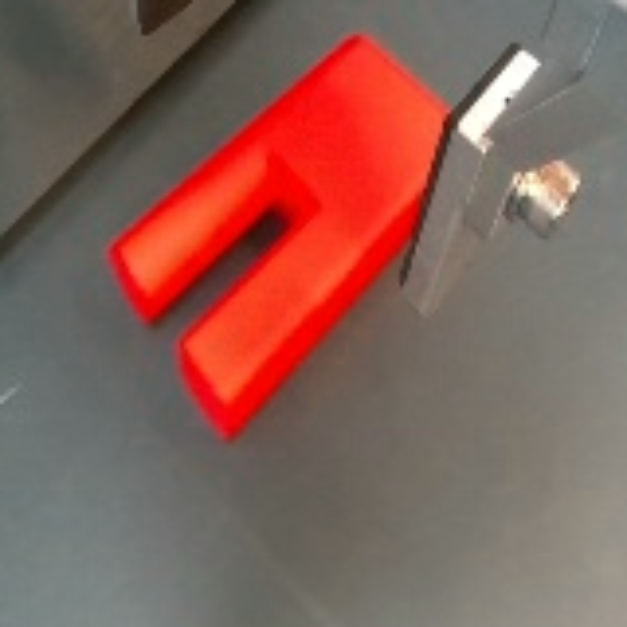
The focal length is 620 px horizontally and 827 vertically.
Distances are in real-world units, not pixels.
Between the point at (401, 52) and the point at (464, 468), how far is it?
12.0 cm.
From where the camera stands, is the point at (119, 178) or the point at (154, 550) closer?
The point at (154, 550).
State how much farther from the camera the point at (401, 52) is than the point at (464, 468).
5.9 cm.
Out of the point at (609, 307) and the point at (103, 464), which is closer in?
The point at (103, 464).
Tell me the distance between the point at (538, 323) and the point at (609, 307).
2.3 cm.
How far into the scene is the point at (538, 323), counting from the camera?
19.2 cm.
